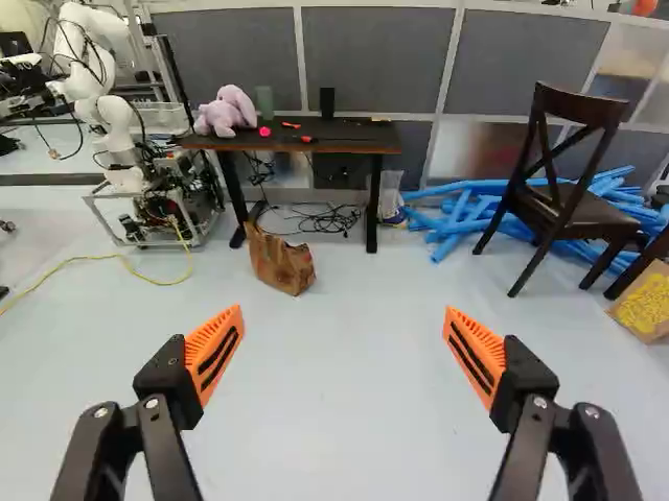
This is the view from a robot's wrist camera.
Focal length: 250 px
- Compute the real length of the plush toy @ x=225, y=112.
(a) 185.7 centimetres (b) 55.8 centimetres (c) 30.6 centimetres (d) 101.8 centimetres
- (c)
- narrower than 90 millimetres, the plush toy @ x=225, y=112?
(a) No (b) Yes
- (a)
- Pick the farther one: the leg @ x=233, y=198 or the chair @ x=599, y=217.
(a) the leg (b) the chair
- (a)
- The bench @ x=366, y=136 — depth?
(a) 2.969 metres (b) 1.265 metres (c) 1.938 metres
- (b)
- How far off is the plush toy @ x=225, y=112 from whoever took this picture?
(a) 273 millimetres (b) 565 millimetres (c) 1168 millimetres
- (c)
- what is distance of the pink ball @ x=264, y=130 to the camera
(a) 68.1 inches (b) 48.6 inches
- (b)
